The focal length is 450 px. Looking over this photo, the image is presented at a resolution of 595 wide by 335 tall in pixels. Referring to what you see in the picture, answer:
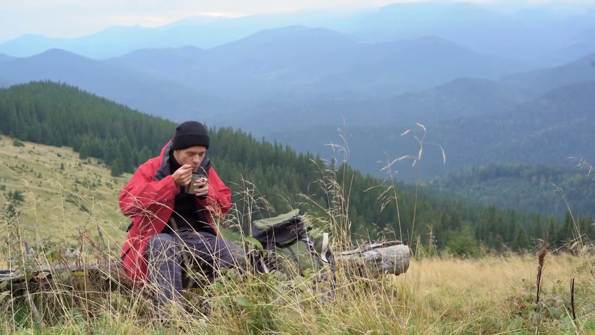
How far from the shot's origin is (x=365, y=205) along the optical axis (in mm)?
55812

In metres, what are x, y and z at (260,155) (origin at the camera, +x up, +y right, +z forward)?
(1.93, -6.09, 73.69)

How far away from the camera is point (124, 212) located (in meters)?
2.93

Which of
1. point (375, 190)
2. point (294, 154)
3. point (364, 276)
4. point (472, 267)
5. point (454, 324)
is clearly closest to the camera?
point (454, 324)

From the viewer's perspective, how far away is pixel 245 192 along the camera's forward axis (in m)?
2.70

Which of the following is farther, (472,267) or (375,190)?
(375,190)

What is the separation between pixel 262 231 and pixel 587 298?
6.89 ft

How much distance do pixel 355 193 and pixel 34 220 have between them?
48009 mm

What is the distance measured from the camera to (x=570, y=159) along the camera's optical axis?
157 inches

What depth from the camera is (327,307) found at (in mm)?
2166

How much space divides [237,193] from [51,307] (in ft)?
4.34

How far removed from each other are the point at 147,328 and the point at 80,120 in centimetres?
8408

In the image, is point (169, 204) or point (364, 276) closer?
point (364, 276)

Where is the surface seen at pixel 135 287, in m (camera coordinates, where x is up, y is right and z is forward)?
(-0.74, -1.00, 2.81)

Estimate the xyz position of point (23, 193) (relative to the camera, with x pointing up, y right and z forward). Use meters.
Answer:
(-0.17, -1.78, 2.95)

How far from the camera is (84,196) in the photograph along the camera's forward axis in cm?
324

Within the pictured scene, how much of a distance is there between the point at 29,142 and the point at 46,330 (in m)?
77.6

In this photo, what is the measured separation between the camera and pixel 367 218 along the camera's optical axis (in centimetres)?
5284

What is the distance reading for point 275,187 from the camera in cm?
4519

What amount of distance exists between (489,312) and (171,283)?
1.83m

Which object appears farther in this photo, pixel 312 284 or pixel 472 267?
pixel 472 267

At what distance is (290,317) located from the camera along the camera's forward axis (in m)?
2.10

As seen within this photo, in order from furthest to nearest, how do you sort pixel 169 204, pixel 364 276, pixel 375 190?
pixel 375 190 > pixel 169 204 > pixel 364 276
